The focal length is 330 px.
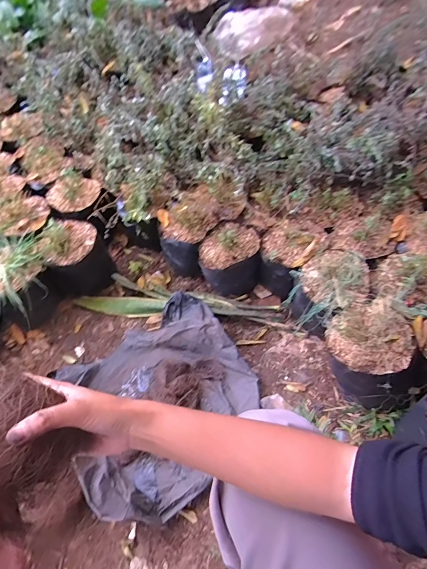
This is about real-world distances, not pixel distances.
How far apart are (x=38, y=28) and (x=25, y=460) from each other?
144.8cm

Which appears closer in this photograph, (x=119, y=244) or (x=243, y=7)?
(x=119, y=244)

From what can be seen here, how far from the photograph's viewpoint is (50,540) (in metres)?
0.658

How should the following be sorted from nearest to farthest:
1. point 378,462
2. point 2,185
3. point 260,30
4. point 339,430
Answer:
1. point 378,462
2. point 339,430
3. point 2,185
4. point 260,30

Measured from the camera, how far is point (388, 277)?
695 mm

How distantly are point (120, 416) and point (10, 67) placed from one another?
50.71 inches

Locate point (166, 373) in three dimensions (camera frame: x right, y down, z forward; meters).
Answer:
(-0.113, 0.213, 0.791)

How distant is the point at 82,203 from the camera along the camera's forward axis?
924mm

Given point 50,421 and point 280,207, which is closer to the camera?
point 50,421

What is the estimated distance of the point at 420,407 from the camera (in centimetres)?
54.1

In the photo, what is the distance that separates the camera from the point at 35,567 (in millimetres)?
642

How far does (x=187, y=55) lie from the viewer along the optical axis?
3.738 feet

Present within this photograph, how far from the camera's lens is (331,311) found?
2.229ft

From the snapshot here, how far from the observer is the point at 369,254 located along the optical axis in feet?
2.506

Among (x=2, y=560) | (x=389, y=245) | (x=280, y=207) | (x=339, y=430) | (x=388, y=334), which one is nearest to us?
(x=2, y=560)

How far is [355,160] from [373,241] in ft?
0.695

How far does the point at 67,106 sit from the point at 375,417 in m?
1.201

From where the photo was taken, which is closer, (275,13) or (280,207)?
(280,207)

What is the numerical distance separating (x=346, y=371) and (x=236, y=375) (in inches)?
10.59

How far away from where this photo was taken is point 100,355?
0.880 metres

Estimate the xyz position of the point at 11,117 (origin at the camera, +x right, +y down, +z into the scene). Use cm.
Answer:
(-67.0, -55.2, 110.0)

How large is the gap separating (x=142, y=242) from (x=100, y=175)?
0.728 feet

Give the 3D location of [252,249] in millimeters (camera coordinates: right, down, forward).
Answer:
(99, -87, 831)
